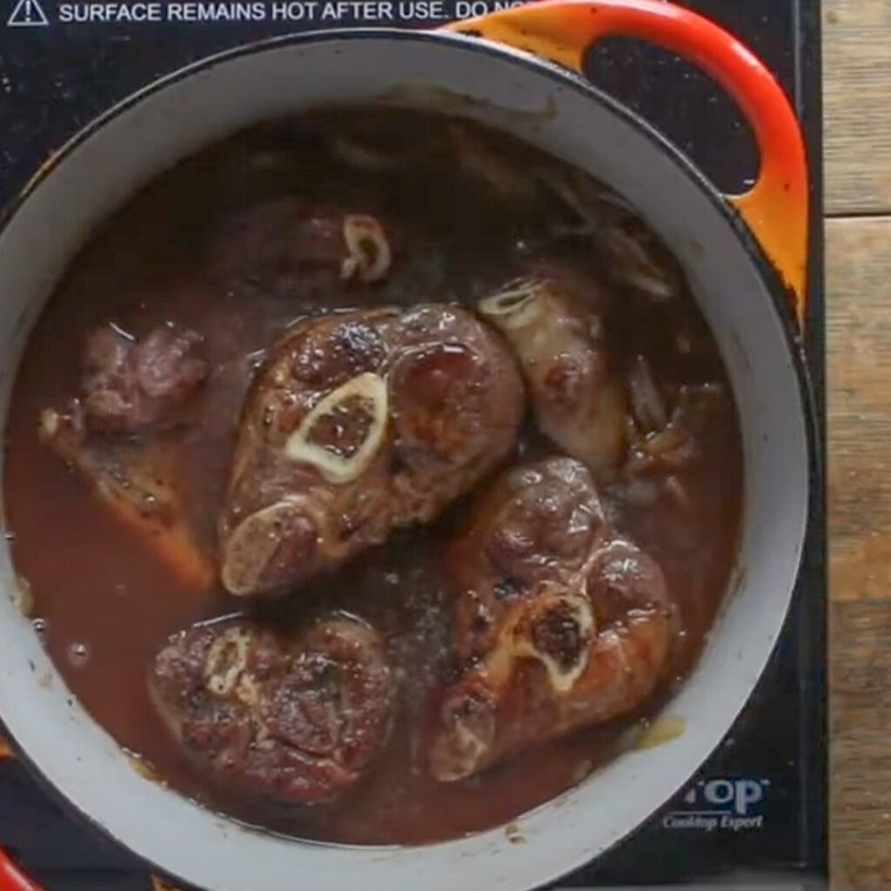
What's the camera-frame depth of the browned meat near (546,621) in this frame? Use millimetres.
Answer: 882 millimetres.
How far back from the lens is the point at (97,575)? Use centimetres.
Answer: 90.5 centimetres.
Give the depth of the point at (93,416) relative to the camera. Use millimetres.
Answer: 902 millimetres.
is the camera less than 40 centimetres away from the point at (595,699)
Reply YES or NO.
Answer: NO.
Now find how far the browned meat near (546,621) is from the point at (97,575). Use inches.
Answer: 6.2 inches.
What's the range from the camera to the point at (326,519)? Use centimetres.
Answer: 88.4 centimetres.
